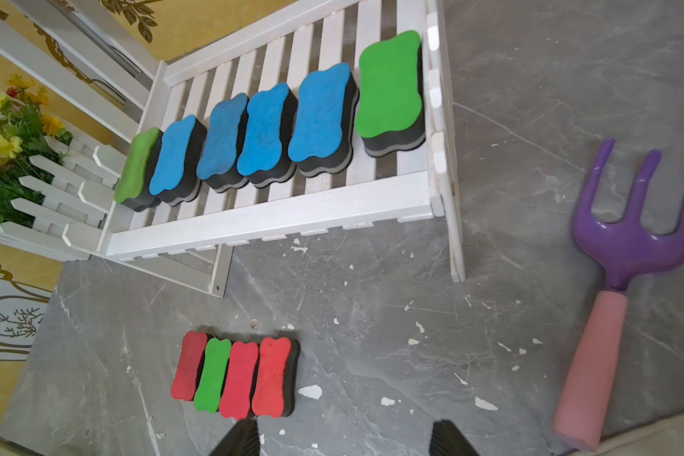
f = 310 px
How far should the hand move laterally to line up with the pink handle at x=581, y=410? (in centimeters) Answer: That's 16.0 centimeters to the right.
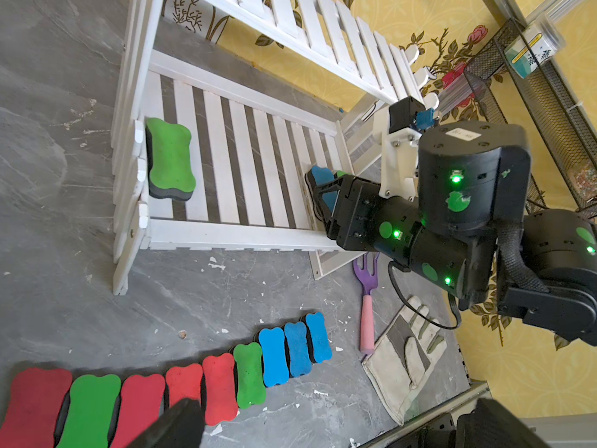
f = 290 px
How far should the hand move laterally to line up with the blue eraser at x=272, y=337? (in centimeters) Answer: That's 8.6 centimeters to the left.
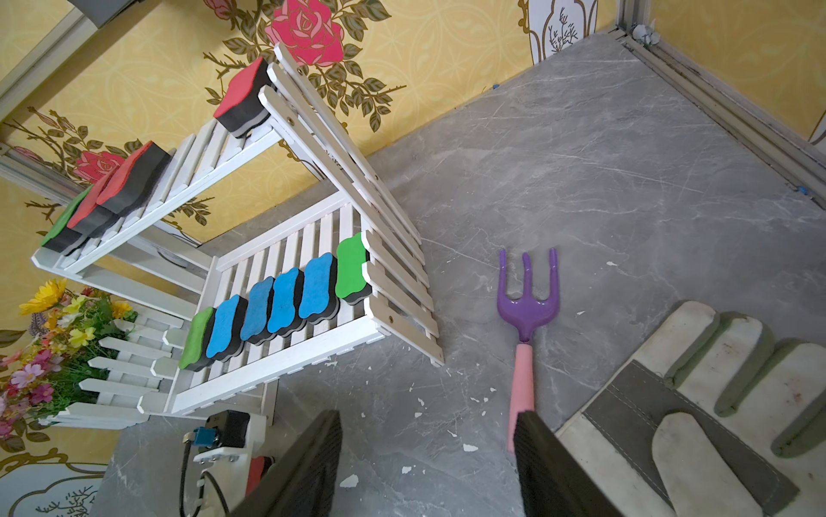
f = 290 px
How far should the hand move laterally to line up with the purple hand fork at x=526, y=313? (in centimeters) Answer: That's 12.2 centimeters to the right.
